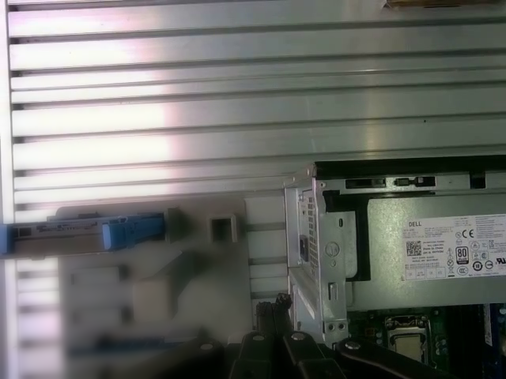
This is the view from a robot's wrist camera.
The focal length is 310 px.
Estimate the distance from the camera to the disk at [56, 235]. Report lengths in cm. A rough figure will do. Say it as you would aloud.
twenty-one centimetres
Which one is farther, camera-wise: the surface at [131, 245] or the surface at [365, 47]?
the surface at [365, 47]
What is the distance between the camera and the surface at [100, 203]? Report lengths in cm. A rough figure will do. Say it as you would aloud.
thirty-six centimetres
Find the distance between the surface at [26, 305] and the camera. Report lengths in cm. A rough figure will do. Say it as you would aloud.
thirty-six centimetres
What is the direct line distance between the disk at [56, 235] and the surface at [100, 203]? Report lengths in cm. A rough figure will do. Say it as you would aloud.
sixteen centimetres
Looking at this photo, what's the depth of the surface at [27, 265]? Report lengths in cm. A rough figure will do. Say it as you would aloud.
thirty-six centimetres
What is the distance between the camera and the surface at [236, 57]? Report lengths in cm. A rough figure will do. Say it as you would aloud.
thirty-seven centimetres
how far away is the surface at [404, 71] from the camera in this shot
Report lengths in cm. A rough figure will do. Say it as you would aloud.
thirty-eight centimetres
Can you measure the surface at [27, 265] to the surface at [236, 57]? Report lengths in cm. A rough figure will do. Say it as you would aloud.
thirty-five centimetres
